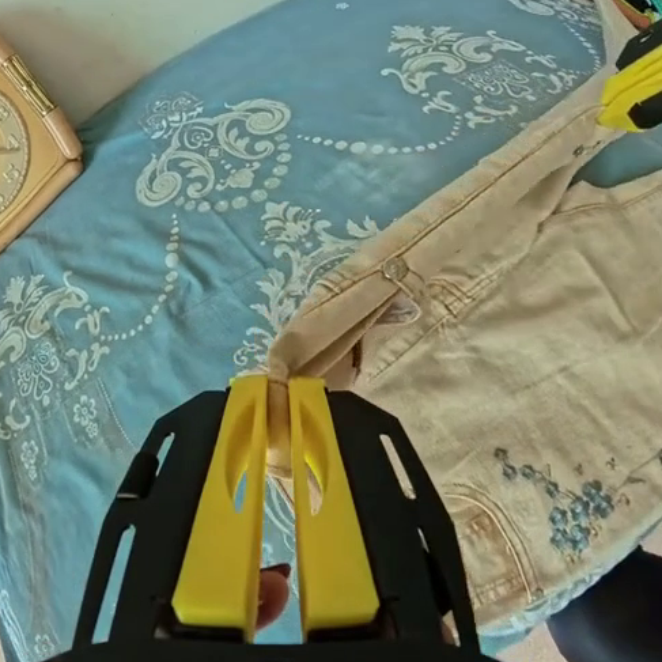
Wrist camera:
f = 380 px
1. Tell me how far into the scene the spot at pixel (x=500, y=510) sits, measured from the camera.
Approximately 0.251m.
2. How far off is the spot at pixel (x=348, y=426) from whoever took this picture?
Approximately 0.100m.
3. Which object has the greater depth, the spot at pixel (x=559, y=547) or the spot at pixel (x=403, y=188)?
The spot at pixel (x=403, y=188).
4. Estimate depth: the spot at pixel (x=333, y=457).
Approximately 0.089m.
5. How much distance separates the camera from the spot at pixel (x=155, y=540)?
Approximately 0.062m.
